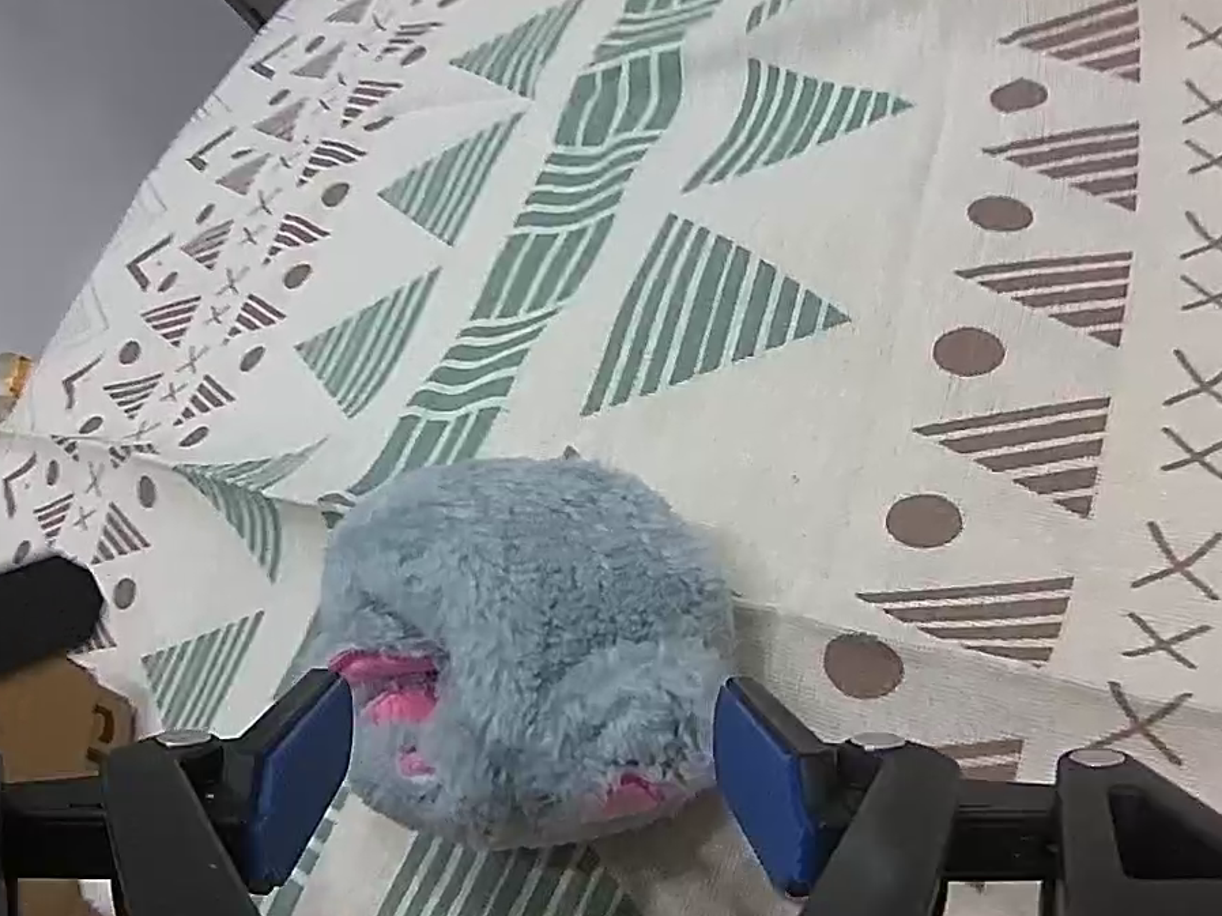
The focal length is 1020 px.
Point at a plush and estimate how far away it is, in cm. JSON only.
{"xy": [528, 629], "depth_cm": 18.7}
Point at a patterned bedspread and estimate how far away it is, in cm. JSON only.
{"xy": [1004, 187], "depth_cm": 25.4}
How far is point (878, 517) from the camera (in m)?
0.229
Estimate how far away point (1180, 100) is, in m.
0.233
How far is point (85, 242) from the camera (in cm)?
149.4
